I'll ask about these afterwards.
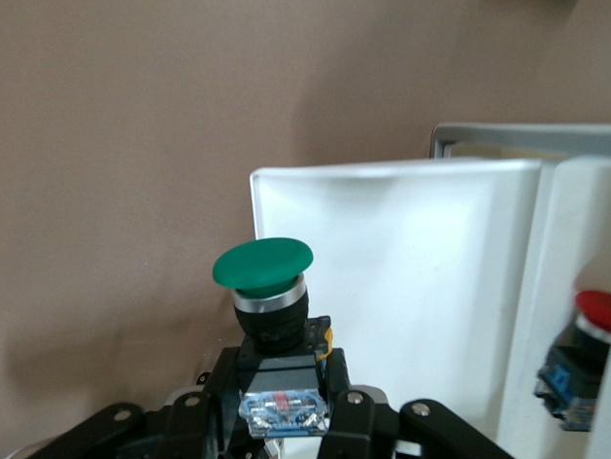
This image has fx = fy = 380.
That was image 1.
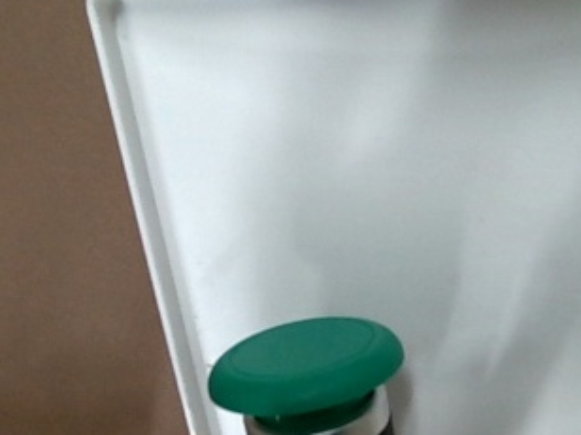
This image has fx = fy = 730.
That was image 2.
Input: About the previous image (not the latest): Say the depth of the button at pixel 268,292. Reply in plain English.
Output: Maybe 5.5 inches.
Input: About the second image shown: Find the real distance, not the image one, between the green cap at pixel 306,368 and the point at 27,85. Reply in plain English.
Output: It's about 6.4 inches.
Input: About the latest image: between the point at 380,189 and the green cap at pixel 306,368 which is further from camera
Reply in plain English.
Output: It's the point at 380,189.
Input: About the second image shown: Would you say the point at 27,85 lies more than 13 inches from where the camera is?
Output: no
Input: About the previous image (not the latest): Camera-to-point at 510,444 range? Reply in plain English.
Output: 10.2 inches or so.
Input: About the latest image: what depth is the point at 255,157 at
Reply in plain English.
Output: Its depth is about 9.0 inches.
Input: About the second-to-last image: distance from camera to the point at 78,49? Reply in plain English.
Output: 11.8 inches from the camera.
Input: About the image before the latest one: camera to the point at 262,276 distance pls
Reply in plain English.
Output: Looks like 5.4 inches.
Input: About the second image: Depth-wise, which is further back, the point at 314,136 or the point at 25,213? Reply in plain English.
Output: The point at 25,213, I'd say.
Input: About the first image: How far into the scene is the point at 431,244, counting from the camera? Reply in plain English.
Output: 11.9 inches, roughly.
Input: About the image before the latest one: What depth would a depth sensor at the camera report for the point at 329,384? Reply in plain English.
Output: Depth: 5.1 inches.
